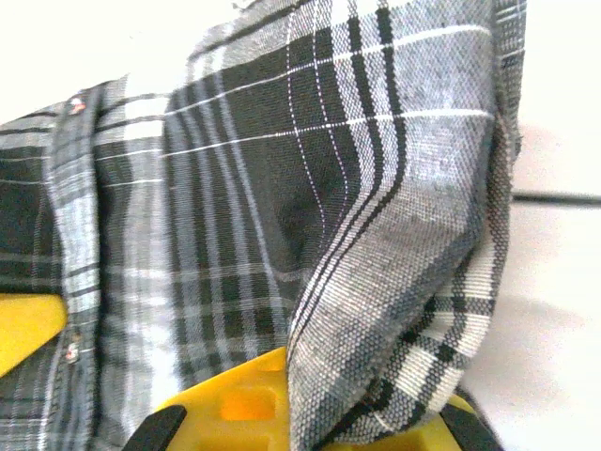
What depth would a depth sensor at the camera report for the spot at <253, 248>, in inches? 5.2
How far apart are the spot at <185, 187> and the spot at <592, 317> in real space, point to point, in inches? 5.9
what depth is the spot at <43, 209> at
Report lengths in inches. 6.8
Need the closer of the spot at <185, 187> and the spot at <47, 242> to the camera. spot at <185, 187>
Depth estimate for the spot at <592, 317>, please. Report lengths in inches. 4.7
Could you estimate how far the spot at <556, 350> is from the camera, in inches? 5.0
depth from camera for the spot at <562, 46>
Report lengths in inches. 4.9
